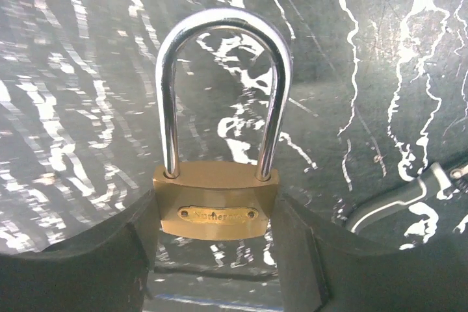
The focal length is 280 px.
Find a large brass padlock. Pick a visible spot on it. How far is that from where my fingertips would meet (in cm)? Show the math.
Where the fingertips would meet: at (217, 195), depth ≈ 14.9 cm
Large brass padlock: at (216, 195), depth ≈ 12.6 cm
Forward = object depth - fingertip depth = 12.6 - 14.9 = -2.3 cm
Right of the fingertips ≈ -0.1 cm
Down from the fingertips ≈ -0.3 cm
Total distance = √(forward² + right² + down²) = √((-2.3)² + (-0.1)² + (-0.3)²) = 2.3 cm
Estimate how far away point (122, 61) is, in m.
0.227
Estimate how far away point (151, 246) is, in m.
0.117
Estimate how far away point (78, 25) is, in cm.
21.7
